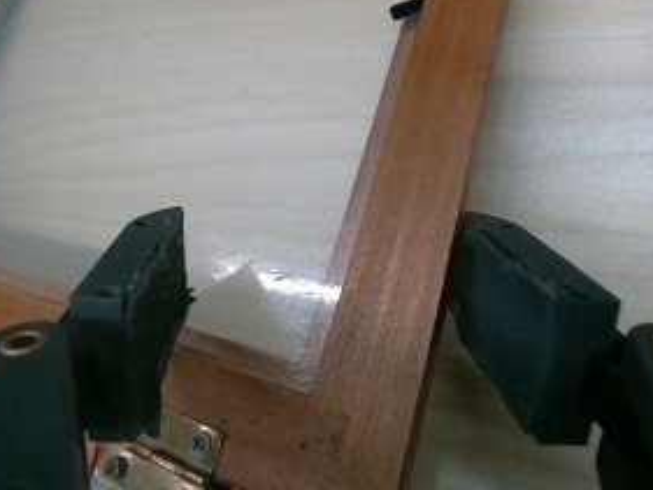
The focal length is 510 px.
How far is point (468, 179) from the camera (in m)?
0.088
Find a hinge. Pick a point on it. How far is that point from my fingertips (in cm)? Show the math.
Where the fingertips would meet: at (315, 240), depth ≈ 11.2 cm
Hinge: at (168, 460), depth ≈ 8.3 cm
Ahead = object depth - fingertip depth = 8.3 - 11.2 = -2.9 cm
Right of the fingertips ≈ -2.6 cm
Down from the fingertips ≈ 3.5 cm
Distance = √(ahead² + right² + down²) = √((-2.9)² + (-2.6)² + 3.5²) = 5.2 cm
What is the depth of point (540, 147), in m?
0.128
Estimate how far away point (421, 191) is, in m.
0.087
